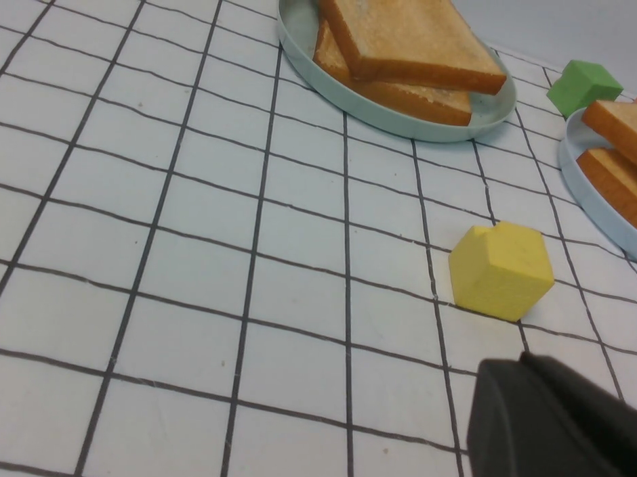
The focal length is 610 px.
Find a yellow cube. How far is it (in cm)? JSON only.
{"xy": [501, 271], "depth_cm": 28.8}
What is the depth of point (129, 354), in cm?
23.3
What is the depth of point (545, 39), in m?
0.555
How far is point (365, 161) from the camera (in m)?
0.371
